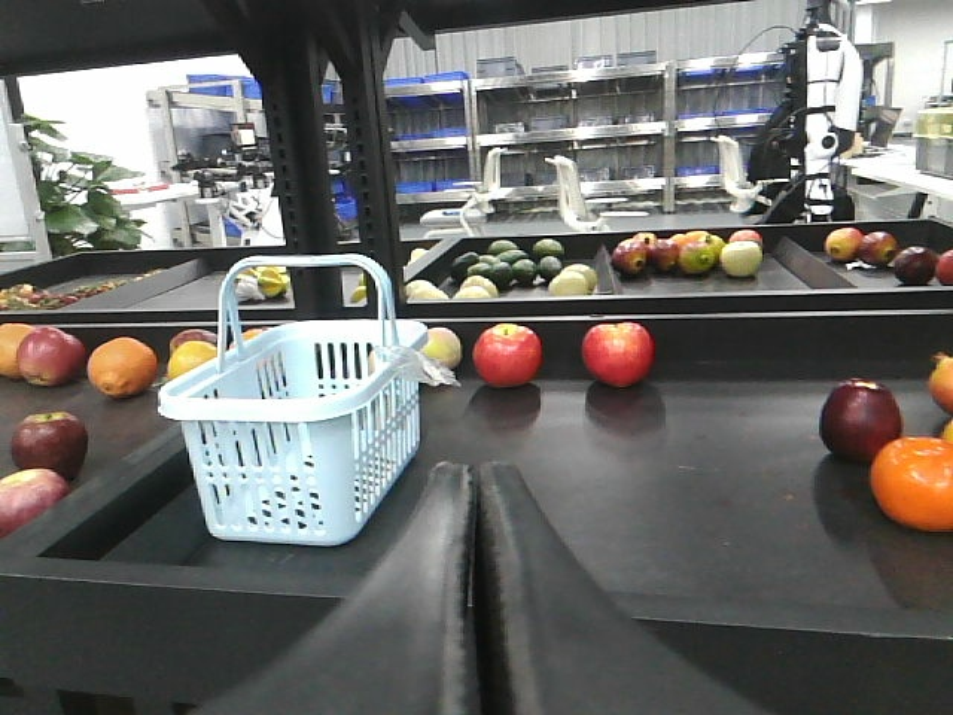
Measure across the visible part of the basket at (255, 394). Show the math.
Physical size ≈ 26.7 cm
Edge pixels: (162, 388), (419, 405)
Apparent size = √((419 - 162)² + (405 - 388)²) = 258 px
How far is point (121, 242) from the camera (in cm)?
311.5
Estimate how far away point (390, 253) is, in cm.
121.7
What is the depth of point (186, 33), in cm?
149.3
